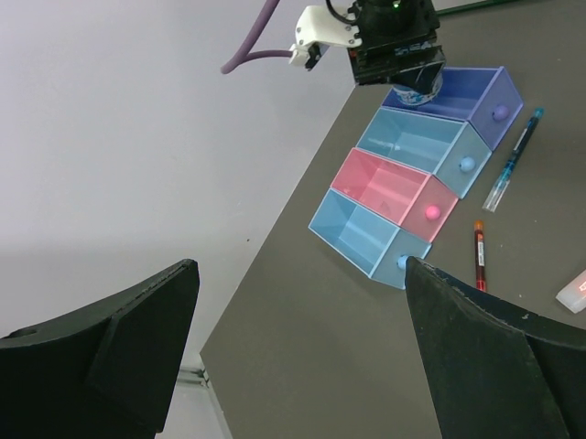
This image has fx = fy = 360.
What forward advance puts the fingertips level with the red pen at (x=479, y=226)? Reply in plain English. 0.198 m along the approach axis.
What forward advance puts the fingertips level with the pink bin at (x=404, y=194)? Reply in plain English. 0.299 m along the approach axis.
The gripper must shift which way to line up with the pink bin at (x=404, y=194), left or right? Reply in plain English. That's right.
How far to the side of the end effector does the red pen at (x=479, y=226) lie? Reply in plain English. 0.221 m right to line up with the red pen at (x=479, y=226).
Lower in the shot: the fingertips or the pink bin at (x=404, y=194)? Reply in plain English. In the shot, the fingertips appear lower than the pink bin at (x=404, y=194).
